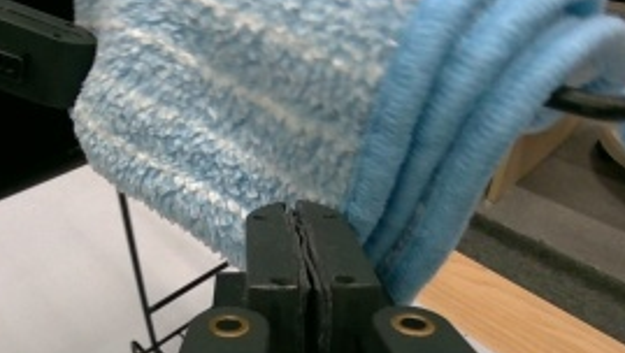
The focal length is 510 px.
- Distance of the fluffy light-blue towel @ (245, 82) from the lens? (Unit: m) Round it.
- Estimated at 0.14 meters.
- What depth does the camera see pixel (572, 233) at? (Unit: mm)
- That's 1450 millimeters.
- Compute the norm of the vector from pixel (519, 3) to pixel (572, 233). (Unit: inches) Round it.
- Close to 59 inches.
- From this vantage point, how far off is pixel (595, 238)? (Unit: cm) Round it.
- The depth is 144 centimeters.
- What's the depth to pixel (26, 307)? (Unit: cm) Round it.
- 37 centimeters or so.
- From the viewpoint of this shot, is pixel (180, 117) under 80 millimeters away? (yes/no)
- no
